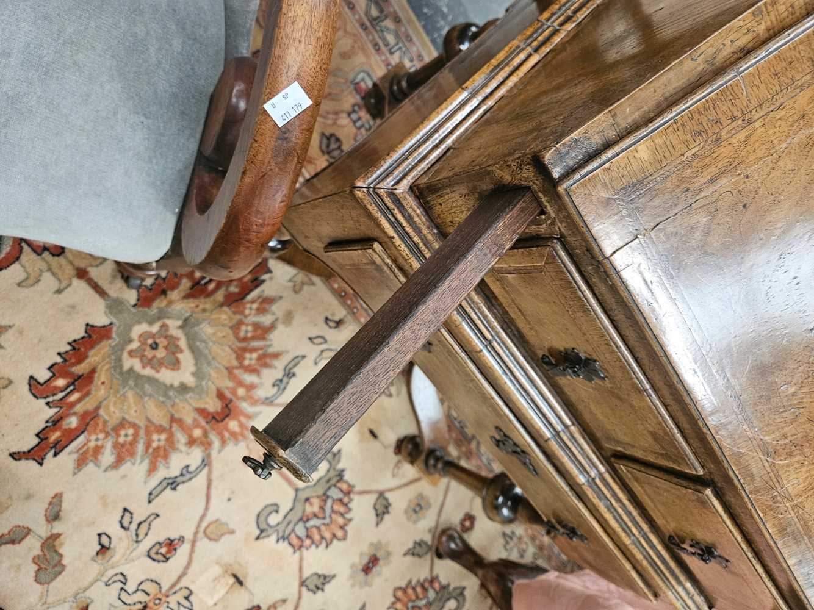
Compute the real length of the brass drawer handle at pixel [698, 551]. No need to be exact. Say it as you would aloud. seventy-four millimetres
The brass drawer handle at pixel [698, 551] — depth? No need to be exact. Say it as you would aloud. seven hundred sixty-four millimetres
